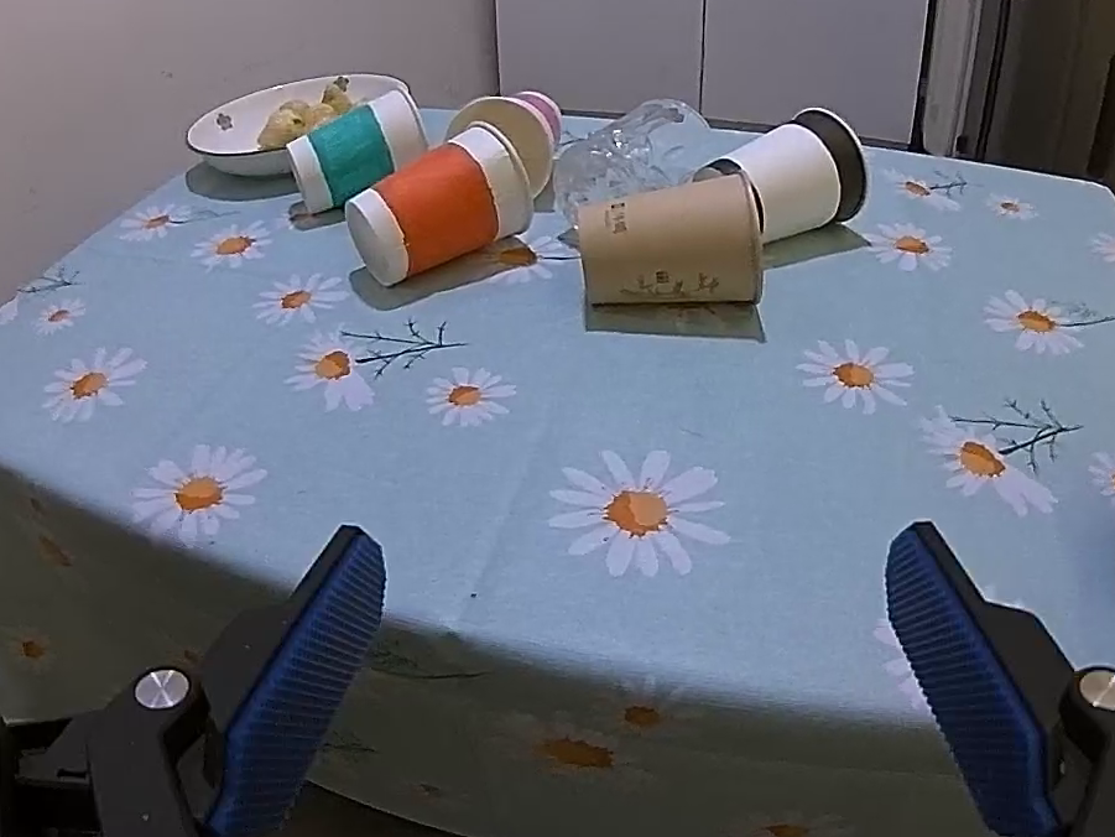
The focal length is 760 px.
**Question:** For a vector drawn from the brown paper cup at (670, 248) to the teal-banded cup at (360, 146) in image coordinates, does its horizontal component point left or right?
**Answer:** left

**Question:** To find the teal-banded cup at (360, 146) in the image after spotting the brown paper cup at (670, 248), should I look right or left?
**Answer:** left

